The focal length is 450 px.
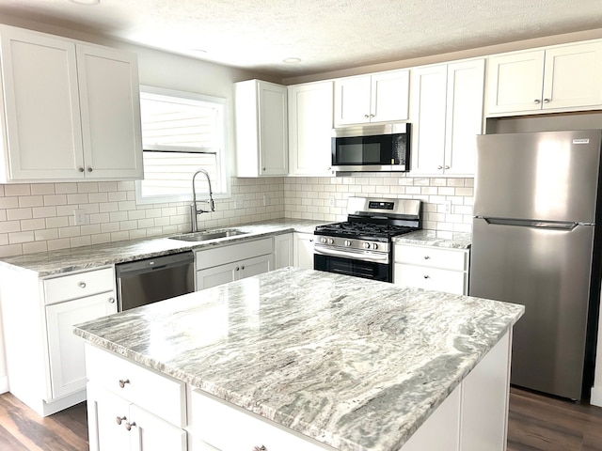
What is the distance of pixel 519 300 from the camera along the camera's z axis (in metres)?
3.01

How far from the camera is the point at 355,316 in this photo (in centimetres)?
176

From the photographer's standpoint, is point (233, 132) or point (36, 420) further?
point (233, 132)

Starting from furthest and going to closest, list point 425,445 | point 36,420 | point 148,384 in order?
point 36,420, point 148,384, point 425,445

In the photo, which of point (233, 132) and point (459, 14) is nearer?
point (459, 14)

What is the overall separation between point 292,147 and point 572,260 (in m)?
2.75

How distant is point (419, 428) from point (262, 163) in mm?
3497

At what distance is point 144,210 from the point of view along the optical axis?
3.79 metres

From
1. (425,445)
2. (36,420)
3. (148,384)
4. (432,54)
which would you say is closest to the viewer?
(425,445)

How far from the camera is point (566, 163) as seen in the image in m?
2.74

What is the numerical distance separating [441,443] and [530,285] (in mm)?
2019

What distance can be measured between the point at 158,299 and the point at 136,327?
163 cm

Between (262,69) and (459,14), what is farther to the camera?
(262,69)

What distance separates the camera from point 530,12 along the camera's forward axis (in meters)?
2.86

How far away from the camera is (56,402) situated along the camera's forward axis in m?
2.84

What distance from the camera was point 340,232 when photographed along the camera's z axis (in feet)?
12.9

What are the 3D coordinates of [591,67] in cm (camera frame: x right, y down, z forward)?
(193, -105, 298)

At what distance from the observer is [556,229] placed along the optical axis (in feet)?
9.29

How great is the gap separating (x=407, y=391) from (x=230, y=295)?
1102 millimetres

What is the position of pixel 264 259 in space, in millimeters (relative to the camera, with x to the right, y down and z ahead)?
(-331, 314, 4094)

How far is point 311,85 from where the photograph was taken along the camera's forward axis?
14.4 feet

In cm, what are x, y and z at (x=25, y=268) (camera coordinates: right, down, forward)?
(-163, 25, 265)

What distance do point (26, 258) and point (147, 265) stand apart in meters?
0.75
